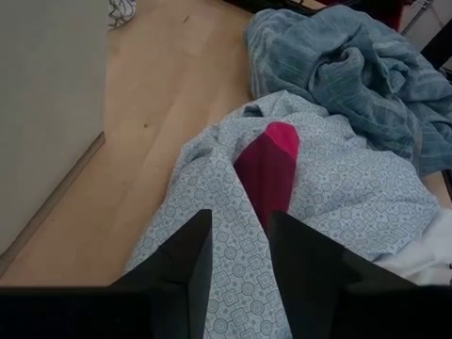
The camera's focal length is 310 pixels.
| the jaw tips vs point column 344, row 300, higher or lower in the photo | Higher |
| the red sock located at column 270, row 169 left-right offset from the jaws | Right: 2.9 cm |
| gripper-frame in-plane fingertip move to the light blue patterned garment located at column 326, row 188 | Right: 7.4 cm, then down: 3.4 cm |
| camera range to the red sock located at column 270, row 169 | 21.2 cm |
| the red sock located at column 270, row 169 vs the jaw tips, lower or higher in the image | Higher |
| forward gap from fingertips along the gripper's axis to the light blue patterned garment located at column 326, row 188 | 11.6 cm |
